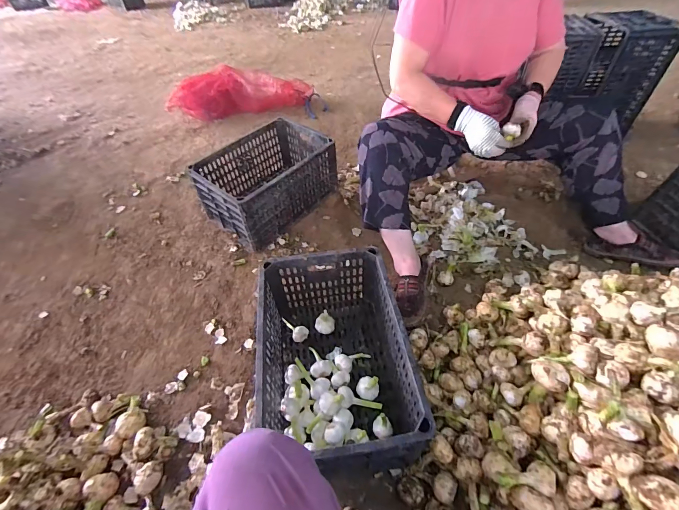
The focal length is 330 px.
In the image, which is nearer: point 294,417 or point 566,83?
point 294,417

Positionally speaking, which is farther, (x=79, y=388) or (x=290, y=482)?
(x=79, y=388)

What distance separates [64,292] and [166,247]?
1.022 feet

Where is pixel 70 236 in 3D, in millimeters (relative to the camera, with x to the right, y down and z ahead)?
(-977, -67, 1190)

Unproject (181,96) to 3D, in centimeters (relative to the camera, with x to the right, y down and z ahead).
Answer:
(-79.4, -79.7, 164.5)

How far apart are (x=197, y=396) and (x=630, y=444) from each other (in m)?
0.860

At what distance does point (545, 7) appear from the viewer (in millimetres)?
864

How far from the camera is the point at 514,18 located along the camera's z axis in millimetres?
858

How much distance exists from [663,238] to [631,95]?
0.631 metres

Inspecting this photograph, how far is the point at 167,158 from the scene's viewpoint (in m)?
1.480

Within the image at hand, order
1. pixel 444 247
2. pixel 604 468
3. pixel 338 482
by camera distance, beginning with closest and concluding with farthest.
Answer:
pixel 604 468
pixel 338 482
pixel 444 247

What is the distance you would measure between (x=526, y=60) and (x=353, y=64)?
1.494m

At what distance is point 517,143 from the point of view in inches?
35.10

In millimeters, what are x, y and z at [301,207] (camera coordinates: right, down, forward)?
(-137, -172, 1193)

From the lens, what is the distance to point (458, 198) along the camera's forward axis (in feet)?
3.979

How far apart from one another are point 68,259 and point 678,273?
168.2 cm

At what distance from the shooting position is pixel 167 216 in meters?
1.267

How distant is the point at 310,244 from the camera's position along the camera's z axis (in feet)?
3.661

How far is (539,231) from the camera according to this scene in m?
1.122

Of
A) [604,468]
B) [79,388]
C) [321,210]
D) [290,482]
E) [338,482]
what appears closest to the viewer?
[290,482]

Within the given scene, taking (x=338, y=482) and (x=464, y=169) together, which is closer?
(x=338, y=482)

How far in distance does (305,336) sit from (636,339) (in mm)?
694

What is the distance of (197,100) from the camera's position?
168.0 cm
